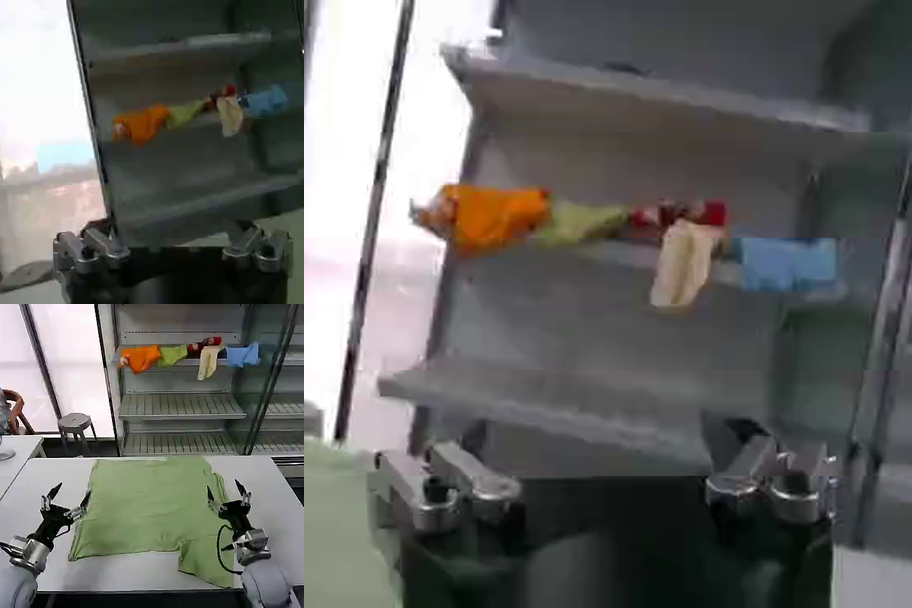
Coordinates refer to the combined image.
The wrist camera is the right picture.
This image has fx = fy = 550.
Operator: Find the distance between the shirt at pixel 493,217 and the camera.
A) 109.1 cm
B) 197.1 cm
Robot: A)
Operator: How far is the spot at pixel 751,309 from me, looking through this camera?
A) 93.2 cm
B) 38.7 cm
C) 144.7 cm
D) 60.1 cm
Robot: C)
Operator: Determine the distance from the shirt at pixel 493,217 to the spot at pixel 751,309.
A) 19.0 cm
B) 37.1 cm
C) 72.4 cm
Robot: C)
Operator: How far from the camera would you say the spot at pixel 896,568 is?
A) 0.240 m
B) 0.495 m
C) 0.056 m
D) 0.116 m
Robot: B)
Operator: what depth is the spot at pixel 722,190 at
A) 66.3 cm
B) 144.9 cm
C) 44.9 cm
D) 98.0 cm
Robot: B)
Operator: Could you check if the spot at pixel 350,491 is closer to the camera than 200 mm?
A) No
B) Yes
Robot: A)
